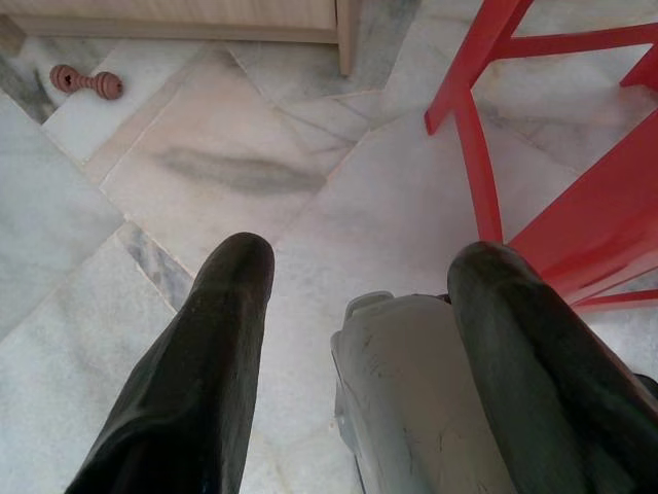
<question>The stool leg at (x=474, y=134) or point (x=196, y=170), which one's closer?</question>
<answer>stool leg at (x=474, y=134)</answer>
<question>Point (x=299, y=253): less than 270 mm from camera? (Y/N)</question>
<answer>N.</answer>
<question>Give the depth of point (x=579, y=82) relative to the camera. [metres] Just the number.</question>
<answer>0.622</answer>
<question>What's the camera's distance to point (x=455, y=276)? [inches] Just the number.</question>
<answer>3.8</answer>
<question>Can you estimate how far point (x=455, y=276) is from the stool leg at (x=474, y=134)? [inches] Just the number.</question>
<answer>15.7</answer>
